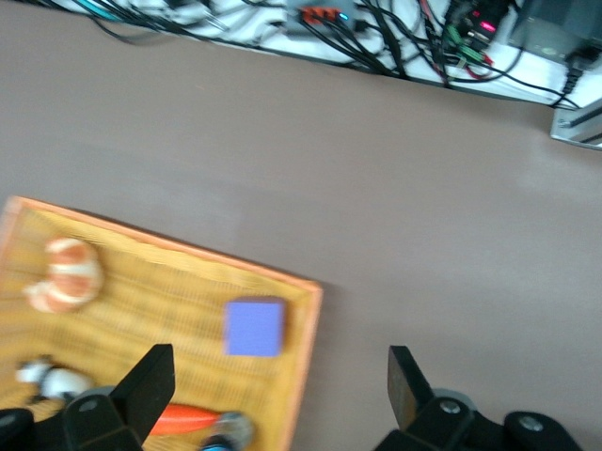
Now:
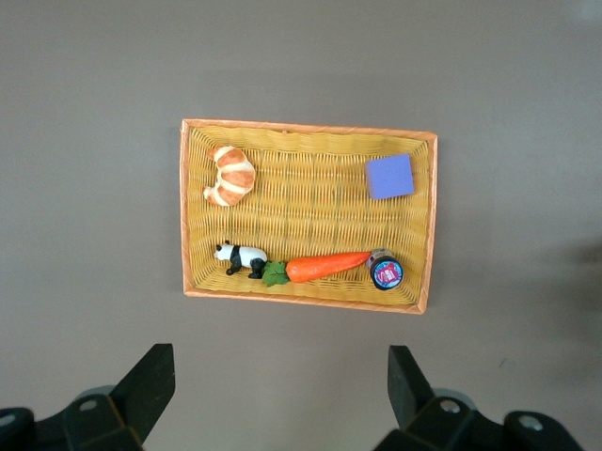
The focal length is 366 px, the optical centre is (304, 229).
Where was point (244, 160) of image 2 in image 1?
[84, 261]
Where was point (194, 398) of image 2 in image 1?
out of view
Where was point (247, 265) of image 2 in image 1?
[56, 397]
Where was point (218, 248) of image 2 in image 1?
[25, 365]
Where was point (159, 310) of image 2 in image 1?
out of view
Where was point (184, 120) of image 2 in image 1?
[16, 198]
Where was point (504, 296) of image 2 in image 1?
out of view
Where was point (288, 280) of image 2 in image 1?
hidden
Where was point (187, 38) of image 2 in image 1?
[71, 103]
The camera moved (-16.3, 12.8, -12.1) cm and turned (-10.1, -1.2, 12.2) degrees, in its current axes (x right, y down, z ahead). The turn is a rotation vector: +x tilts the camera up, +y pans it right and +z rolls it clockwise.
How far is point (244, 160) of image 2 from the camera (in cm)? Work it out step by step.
In image 1: (84, 261)
Lens distortion: small
Corrected for the turn = (84, 261) rotated by (10.1, 1.2, -12.2) degrees = (101, 241)
Shift in x = 101 - 244 = -143 px
Pixels from centre = 101 - 304 = -203 px
Depth = (focal length * move right - pixels from centre * move ahead) / shift = (366 * (-16.3) - (-203) * (-12.1)) / (-143) = (-5965.8 - 2456.3) / (-143) = -8422.1 / (-143) = 58.9 cm
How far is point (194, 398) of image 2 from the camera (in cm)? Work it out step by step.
In image 1: out of view, so can't triangulate
Depth: about 68.2 cm
